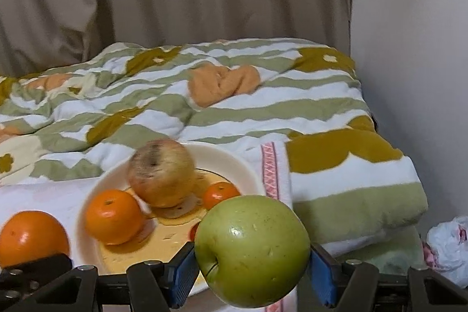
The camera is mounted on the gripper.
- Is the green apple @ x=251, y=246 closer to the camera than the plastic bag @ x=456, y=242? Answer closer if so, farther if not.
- closer
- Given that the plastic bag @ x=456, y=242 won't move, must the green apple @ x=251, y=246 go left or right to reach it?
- right
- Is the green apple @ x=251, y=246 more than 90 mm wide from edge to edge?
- no
